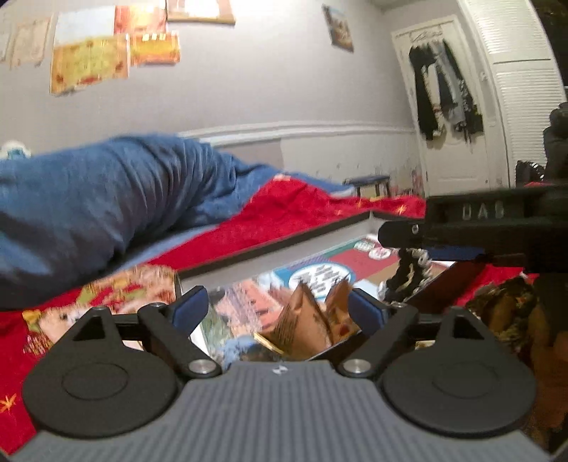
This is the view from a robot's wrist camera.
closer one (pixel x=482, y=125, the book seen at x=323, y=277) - The book seen at x=323, y=277
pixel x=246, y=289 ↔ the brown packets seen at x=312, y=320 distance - 161 mm
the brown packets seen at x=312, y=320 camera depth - 178 mm
